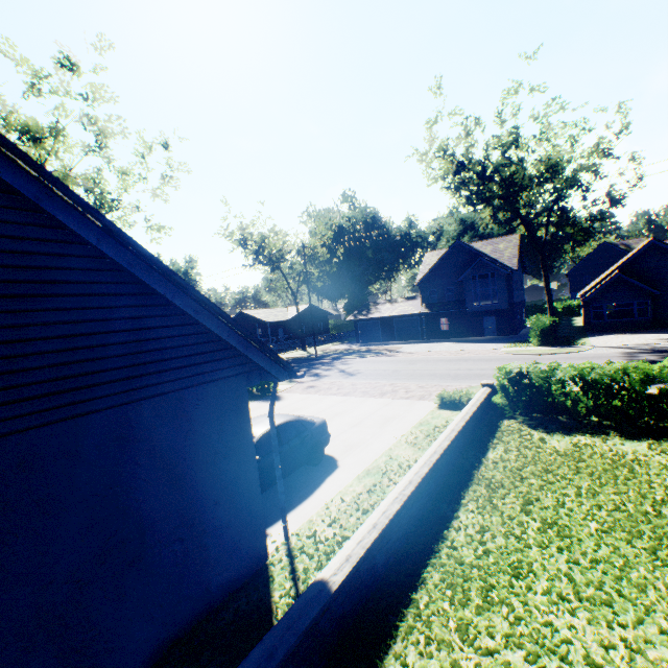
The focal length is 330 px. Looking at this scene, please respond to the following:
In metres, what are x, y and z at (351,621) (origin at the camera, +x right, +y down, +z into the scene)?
(0.24, 4.05, 4.70)

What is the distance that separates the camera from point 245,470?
590cm

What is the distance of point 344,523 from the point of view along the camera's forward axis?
7020 millimetres

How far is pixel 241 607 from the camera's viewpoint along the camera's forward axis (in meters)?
5.21

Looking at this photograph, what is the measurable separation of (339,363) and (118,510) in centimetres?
2577

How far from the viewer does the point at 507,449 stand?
9.39m

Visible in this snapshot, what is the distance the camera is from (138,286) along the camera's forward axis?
4.62 m

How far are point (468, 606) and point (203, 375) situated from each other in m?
5.16

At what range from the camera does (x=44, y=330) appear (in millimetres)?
3768

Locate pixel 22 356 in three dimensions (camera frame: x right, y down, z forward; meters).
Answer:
(-3.36, 0.24, 3.60)

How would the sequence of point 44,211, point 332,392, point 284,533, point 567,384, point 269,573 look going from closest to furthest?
point 44,211 → point 269,573 → point 284,533 → point 567,384 → point 332,392

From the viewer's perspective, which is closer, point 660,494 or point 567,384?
point 660,494

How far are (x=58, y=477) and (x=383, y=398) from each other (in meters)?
14.0

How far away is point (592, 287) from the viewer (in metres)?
31.3

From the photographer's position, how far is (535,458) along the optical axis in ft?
28.7

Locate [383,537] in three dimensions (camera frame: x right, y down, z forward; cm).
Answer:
(83, 340, 559)

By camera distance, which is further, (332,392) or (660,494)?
(332,392)

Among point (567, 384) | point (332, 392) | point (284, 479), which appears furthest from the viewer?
point (332, 392)

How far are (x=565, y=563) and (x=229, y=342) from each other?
642cm

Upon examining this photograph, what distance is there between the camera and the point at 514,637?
14.1 feet

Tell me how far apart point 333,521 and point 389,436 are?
4782mm

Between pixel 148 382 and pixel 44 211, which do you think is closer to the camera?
pixel 44 211

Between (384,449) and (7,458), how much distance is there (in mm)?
8889
